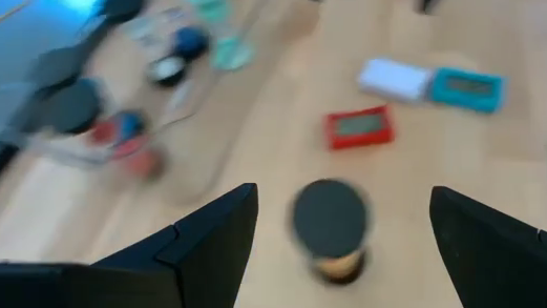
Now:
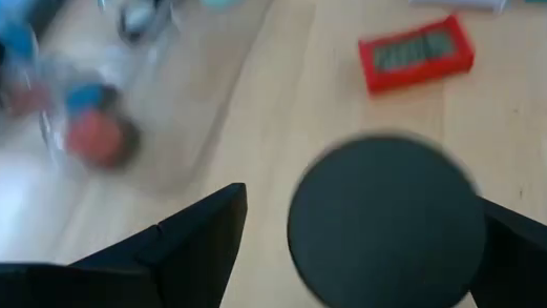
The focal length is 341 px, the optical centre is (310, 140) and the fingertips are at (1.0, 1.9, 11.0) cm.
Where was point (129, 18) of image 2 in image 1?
[159, 69]
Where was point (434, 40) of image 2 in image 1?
[373, 120]
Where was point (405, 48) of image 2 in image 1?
[355, 122]
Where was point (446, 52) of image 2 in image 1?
[380, 128]
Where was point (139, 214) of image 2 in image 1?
[163, 218]
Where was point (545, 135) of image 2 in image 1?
[431, 187]
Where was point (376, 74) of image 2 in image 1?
[336, 137]
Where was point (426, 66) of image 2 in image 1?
[367, 136]
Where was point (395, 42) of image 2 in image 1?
[349, 117]
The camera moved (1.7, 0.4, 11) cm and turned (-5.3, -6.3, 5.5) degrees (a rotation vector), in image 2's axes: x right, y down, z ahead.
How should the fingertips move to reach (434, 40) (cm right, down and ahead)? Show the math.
Same point in image 1: (373, 120)
Lens distortion: small
With the camera's turn undone = (373, 120) rotated by (5.3, 6.3, -5.5) degrees = (410, 79)
Parallax in y = 79 - 40 = 39 px
Pixels from centre = 79 - 140 = -61 px
Depth = (focal length · move down - pixels from centre · move ahead) / parallax = (341 · 0.4 - (-61) · 11) / 39 = (136.4 - (-671)) / 39 = 807.4 / 39 = 20.7 cm
Right of the camera = (x - centre x) · depth / focal length = (434 - 310) · 20.7 / 341 = 7.5 cm
Down from the camera = (y - centre y) · depth / focal length = (40 - 140) · 20.7 / 341 = -6.1 cm
Offset = (right, down, depth) - fingertips = (7.5, -6.1, 20.7) - (1.0, 1.9, 11.0) = (6.5, -8.0, 9.7) cm
Is that point where the fingertips would close? no
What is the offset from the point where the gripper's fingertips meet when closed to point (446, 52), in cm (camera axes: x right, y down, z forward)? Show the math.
Same point in image 1: (380, 128)
Lens distortion: small
With the camera's turn undone = (380, 128) rotated by (5.3, 6.3, -5.5) degrees = (418, 87)
Parallax in y = 87 - 52 = 35 px
Pixels from centre = 87 - 140 = -53 px
Depth = (focal length · move down - pixels from centre · move ahead) / parallax = (341 · 0.4 - (-53) · 11) / 35 = (136.4 - (-583)) / 35 = 719.4 / 35 = 20.6 cm
Right of the camera = (x - centre x) · depth / focal length = (446 - 310) · 20.6 / 341 = 8.2 cm
Down from the camera = (y - centre y) · depth / focal length = (52 - 140) · 20.6 / 341 = -5.3 cm
Offset = (right, down, depth) - fingertips = (8.2, -5.3, 20.6) - (1.0, 1.9, 11.0) = (7.2, -7.2, 9.6) cm
Is that point where the fingertips would close? no
